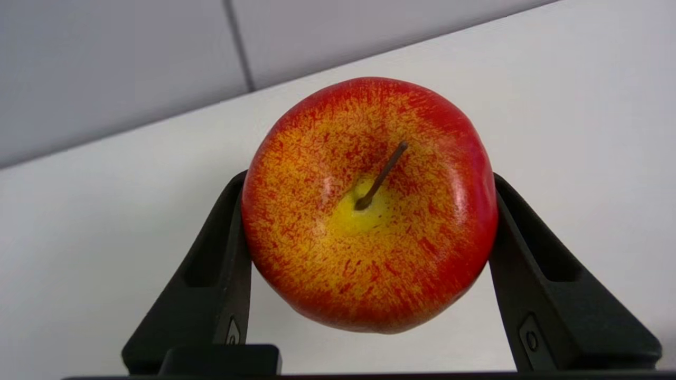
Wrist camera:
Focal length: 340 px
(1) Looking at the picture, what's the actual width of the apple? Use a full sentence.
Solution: Width-wise, the apple comes in at 6.6 cm.
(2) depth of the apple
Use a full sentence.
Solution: In this image, the depth of the apple is roughly 8.1 cm.
